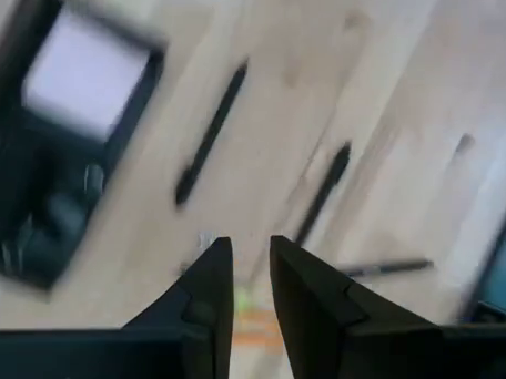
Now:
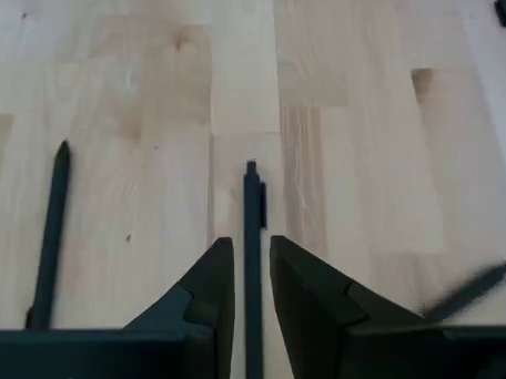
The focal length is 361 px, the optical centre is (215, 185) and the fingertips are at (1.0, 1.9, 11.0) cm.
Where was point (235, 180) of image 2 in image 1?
[333, 149]
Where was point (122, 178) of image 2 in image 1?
[270, 108]
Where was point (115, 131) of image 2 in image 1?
[280, 71]
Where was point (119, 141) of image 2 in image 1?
[278, 79]
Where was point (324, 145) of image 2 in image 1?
[391, 153]
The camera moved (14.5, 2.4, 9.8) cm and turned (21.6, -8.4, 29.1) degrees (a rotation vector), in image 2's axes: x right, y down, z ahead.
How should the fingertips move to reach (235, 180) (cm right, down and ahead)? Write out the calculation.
Same point in image 1: (333, 149)
Lens distortion: small
Without the rotation = (333, 149) rotated by (-21.6, 8.4, -29.1) degrees = (393, 212)
Parallax in x = 393 - 235 = 158 px
Pixels from centre = 393 - 215 = 178 px
Depth = (focal length * move right - pixels from centre * move ahead) / parallax = (361 * 14.5 - 178 * 9.8) / 158 = (5234.5 - 1744.4) / 158 = 3490.1 / 158 = 22.1 cm
Right of the camera = (x - centre x) * depth / focal length = (235 - 215) * 22.1 / 361 = 1.2 cm
Down from the camera = (y - centre y) * depth / focal length = (180 - 185) * 22.1 / 361 = -0.3 cm
Offset = (right, down, depth) - fingertips = (1.2, -0.3, 22.1) - (1.0, 1.9, 11.0) = (0.2, -2.2, 11.1) cm
Would closing now pinch that exact spot? no
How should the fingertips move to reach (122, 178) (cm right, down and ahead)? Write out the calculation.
Same point in image 1: (270, 108)
Lens distortion: small
Without the rotation = (270, 108) rotated by (-21.6, 8.4, -29.1) degrees = (311, 209)
Parallax in x = 311 - 122 = 189 px
Pixels from centre = 311 - 215 = 96 px
Depth = (focal length * move right - pixels from centre * move ahead) / parallax = (361 * 14.5 - 96 * 9.8) / 189 = (5234.5 - 940.8) / 189 = 4293.7 / 189 = 22.7 cm
Right of the camera = (x - centre x) * depth / focal length = (122 - 215) * 22.7 / 361 = -5.8 cm
Down from the camera = (y - centre y) * depth / focal length = (178 - 185) * 22.7 / 361 = -0.4 cm
Offset = (right, down, depth) - fingertips = (-5.8, -0.4, 22.7) - (1.0, 1.9, 11.0) = (-6.8, -2.3, 11.7) cm
Would closing now pinch that exact spot? no
